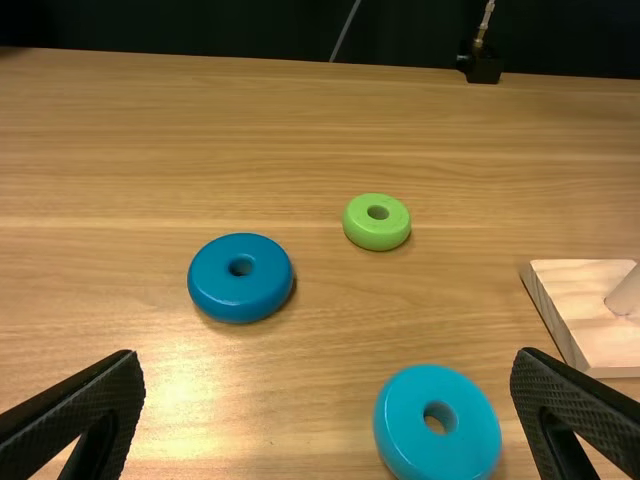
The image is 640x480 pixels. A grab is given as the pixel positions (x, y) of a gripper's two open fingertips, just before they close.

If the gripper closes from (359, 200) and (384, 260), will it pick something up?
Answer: Yes

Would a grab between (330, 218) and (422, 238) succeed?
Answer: Yes

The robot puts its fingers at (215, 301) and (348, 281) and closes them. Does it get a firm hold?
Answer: No

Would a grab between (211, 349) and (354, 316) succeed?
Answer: No

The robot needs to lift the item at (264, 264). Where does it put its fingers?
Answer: [[172, 292], [306, 275]]

